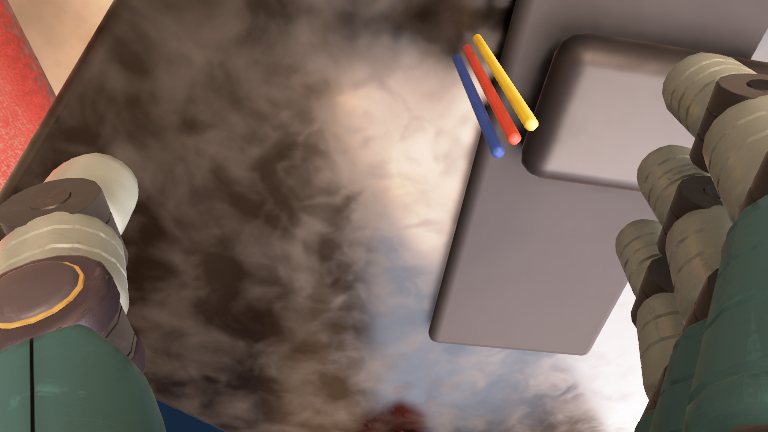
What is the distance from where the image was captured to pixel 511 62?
0.290m

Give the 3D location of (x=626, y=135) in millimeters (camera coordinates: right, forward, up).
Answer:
(142, 283, 47)

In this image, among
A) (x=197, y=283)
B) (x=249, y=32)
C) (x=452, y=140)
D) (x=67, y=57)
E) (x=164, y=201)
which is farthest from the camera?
(x=67, y=57)

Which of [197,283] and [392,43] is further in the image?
[197,283]

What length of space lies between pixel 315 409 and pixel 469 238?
0.274m

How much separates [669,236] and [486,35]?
182 millimetres

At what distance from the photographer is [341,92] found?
318 millimetres

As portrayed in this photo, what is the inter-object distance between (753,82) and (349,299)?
33.1 centimetres

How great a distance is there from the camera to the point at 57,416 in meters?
0.093

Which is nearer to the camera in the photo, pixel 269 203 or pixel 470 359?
pixel 269 203

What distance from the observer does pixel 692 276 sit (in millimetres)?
139

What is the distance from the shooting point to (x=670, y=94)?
175mm

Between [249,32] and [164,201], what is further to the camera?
[164,201]

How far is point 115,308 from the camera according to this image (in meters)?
0.128

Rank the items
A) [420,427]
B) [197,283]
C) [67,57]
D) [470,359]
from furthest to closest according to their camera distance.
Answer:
[67,57], [420,427], [470,359], [197,283]

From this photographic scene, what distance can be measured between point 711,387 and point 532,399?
0.478m

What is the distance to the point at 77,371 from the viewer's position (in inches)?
4.04

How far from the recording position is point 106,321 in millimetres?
125

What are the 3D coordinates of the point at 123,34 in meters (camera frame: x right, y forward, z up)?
(-0.160, 0.297, 0.111)

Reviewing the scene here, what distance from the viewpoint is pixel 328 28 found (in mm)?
296

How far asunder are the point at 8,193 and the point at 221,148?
0.560 ft

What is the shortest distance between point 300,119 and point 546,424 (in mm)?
423

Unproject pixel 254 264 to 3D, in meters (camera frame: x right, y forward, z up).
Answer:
(-0.107, 0.400, -0.040)
